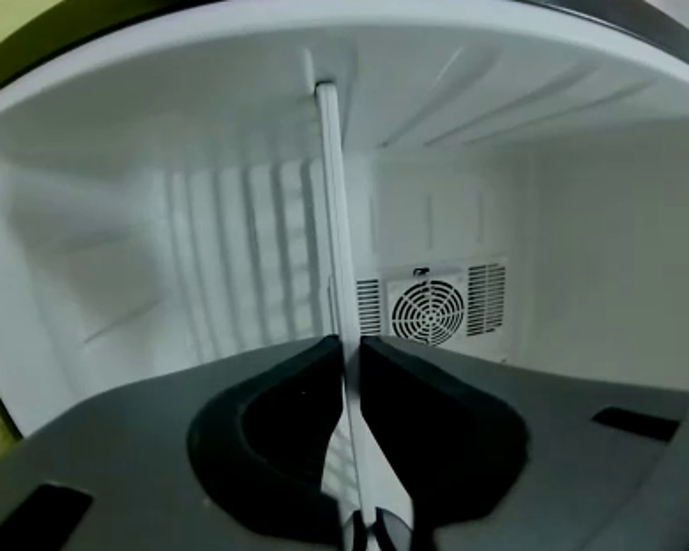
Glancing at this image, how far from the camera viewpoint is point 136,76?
0.056m

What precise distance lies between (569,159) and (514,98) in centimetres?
16.4

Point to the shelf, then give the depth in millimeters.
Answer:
[331, 203], 96 millimeters

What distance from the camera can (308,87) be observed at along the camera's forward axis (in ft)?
0.271

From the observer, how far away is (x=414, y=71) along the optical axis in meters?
0.074

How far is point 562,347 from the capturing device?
0.246m

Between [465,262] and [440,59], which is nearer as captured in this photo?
[440,59]

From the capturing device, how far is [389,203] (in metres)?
0.252

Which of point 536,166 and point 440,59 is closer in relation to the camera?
point 440,59

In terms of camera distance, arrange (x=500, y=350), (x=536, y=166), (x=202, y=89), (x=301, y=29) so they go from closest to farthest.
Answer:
(x=301, y=29)
(x=202, y=89)
(x=536, y=166)
(x=500, y=350)

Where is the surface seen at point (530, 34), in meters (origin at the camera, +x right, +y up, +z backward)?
(0.046, 0.055, -0.038)

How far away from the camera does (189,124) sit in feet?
0.334

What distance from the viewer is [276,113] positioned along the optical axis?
4.03 inches

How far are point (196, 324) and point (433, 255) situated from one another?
0.847 ft

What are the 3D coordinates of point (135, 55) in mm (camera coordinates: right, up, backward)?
(-51, 48, -39)

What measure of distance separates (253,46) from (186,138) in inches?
3.48

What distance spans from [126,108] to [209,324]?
231 millimetres

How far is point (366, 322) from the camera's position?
0.962 feet
